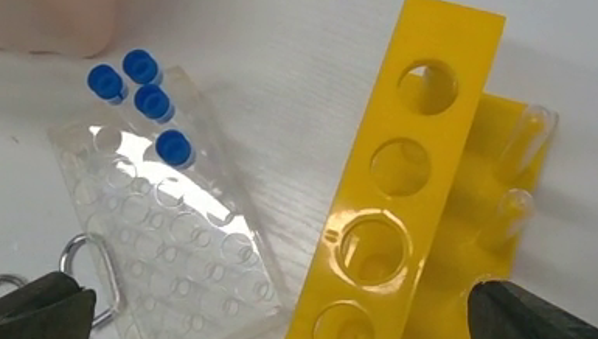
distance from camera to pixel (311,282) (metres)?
Approx. 0.237 m.
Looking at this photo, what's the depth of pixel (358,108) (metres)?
Approx. 0.347 m.
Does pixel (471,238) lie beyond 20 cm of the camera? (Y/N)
Y.
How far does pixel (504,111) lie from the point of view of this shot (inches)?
Approx. 12.7 in.
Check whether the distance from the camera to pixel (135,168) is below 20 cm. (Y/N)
N.
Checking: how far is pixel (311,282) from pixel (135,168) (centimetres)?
Approx. 15.4 cm.
